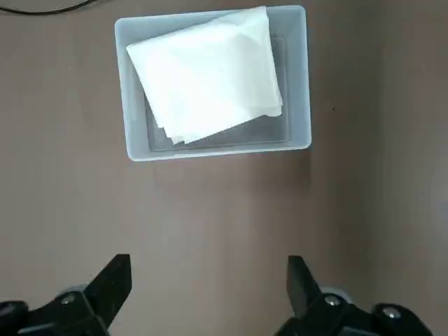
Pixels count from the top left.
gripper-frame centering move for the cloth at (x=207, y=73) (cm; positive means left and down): 2.9, -18.2
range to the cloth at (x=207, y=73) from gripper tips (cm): 39.2
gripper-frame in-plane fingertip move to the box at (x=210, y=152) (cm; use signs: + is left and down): 2.5, -4.3
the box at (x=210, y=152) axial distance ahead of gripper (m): 0.350
